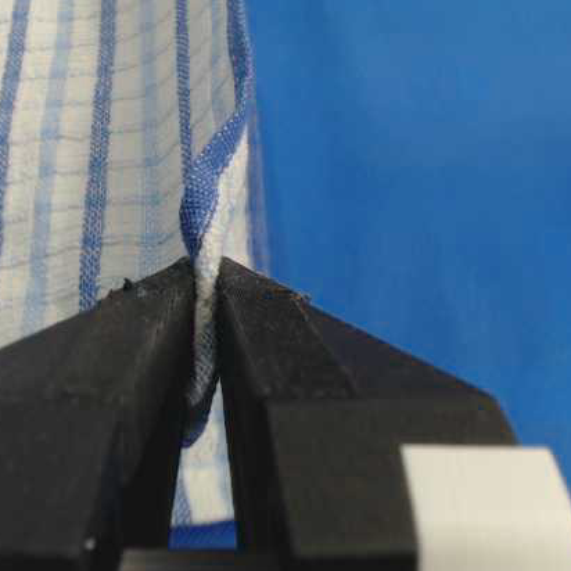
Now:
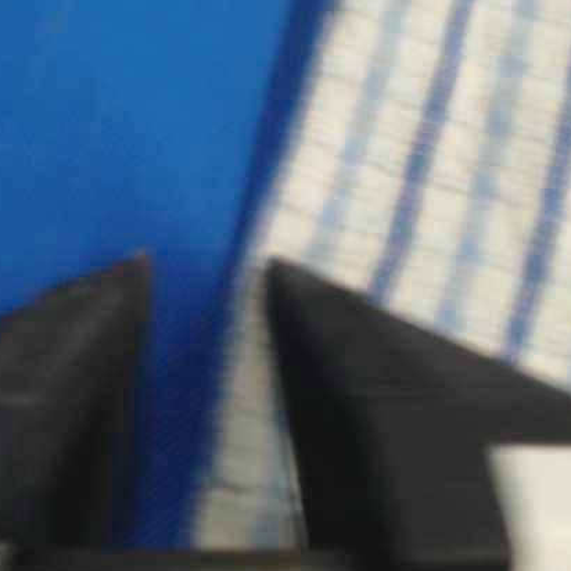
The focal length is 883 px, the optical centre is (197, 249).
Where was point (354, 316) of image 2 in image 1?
on the gripper
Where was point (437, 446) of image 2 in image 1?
on the gripper
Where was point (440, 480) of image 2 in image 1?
on the gripper
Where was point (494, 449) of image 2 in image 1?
on the gripper
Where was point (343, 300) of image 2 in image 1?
on the gripper
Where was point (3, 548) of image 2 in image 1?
on the gripper
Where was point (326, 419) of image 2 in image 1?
on the gripper
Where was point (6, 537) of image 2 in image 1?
on the gripper
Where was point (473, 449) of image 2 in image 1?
on the gripper
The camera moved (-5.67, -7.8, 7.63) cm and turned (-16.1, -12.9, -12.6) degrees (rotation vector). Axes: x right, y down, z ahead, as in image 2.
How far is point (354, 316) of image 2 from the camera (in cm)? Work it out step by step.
Match in image 1: it moves with the camera, so can't triangulate
Estimated depth ~ 12.4 cm
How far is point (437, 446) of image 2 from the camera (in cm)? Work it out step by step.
Match in image 1: it moves with the camera, so can't triangulate
Estimated depth ~ 8.8 cm
